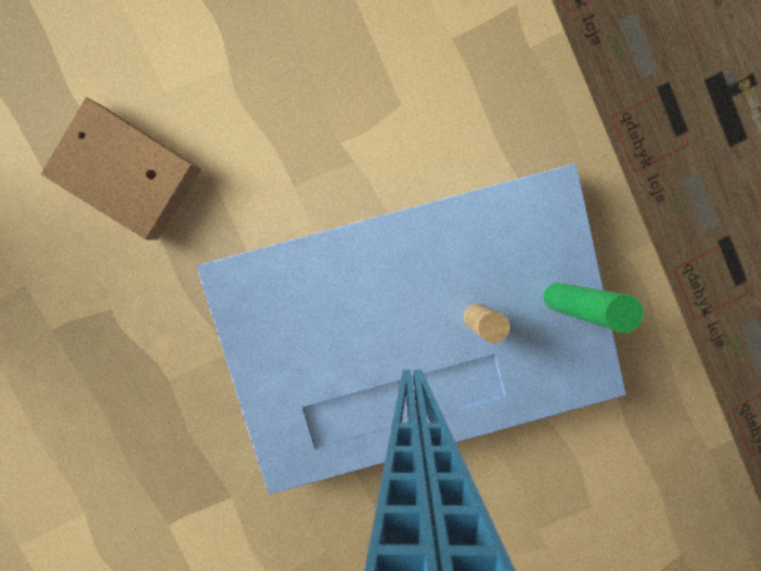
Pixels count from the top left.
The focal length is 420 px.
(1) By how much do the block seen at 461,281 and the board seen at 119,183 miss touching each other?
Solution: 3.3 cm
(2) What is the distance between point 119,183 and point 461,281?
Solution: 19.4 cm
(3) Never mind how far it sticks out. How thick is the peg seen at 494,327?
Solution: 1.5 cm
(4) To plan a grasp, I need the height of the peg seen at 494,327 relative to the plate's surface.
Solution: 3.1 cm
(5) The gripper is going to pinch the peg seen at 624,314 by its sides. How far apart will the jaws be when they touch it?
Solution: 1.6 cm
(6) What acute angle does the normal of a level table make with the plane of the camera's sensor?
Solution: 84 degrees
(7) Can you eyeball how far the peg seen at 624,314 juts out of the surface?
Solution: 6.0 cm
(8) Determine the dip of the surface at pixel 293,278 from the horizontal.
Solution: 0 degrees
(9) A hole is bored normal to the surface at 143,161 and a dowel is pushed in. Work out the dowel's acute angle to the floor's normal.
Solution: 1 degree
